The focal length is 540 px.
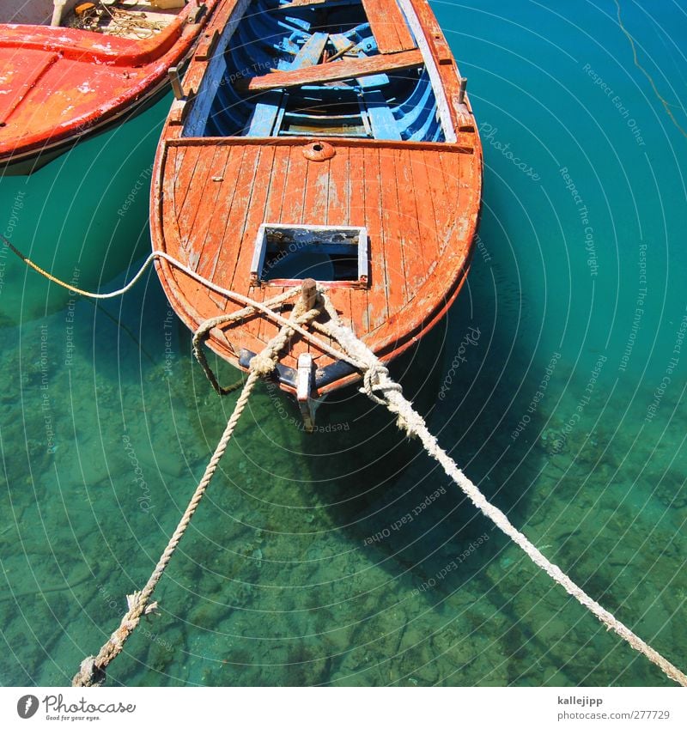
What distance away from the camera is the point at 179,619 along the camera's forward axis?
551 centimetres

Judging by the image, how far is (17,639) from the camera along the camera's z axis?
5.35 metres

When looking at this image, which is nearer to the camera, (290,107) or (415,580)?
(415,580)

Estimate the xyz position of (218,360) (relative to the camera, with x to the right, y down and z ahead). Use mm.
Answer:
(-1611, -55, 6941)

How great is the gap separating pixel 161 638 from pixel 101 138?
7.25 meters

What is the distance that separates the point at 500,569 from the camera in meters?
5.82

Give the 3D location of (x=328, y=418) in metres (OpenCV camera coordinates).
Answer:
(-0.17, 0.61, 6.10)

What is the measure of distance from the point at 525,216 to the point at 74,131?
6.89m

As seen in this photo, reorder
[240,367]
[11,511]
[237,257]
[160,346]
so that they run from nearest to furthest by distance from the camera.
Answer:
1. [240,367]
2. [237,257]
3. [11,511]
4. [160,346]

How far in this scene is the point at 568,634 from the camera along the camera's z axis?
18.1ft

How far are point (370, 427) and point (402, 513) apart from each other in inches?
42.5

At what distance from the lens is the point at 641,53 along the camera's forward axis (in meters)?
11.9

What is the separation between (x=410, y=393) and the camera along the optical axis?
6664 millimetres

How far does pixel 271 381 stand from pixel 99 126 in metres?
5.68

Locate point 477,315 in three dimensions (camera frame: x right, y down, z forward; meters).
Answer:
(1.90, -0.70, 7.65)

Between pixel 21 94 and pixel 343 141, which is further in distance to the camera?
pixel 21 94

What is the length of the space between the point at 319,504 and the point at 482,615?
207 cm

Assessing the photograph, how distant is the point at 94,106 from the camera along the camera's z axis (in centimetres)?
775

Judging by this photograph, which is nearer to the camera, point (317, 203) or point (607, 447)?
point (317, 203)

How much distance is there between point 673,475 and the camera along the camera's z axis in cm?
647

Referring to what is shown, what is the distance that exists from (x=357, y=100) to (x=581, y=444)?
6090mm

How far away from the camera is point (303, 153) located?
6.06 meters

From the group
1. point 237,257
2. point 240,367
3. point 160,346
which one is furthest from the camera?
point 160,346
